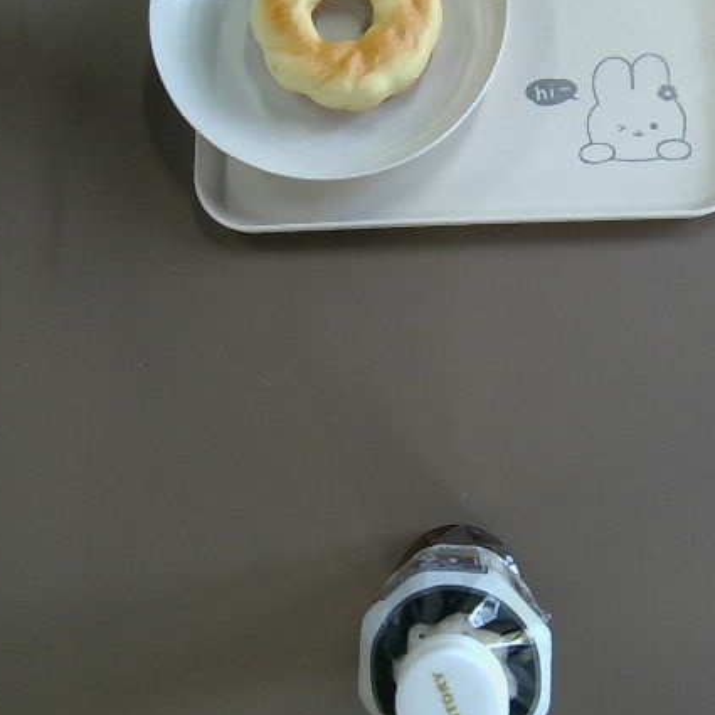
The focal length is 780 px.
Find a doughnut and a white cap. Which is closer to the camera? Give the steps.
Doughnut: at (350, 76), depth: about 42.1 cm
White cap: at (451, 704), depth: about 20.7 cm
Comparison: 20.7 < 42.1
Closer: white cap
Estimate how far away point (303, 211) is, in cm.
44.8
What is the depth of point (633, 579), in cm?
40.4
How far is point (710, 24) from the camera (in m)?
0.437
